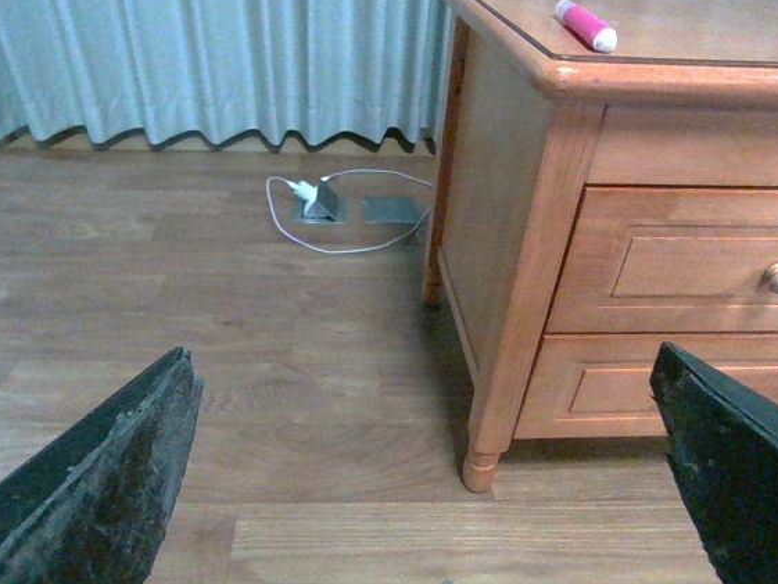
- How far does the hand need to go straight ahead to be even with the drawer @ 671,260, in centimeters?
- 32 cm from the fingertips.
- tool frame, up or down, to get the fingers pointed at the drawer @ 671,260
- Move the gripper down.
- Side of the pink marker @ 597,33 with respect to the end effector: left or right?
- Right for the pink marker @ 597,33.
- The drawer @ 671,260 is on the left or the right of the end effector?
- Hmm, right.
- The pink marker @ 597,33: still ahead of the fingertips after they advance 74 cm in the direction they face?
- no
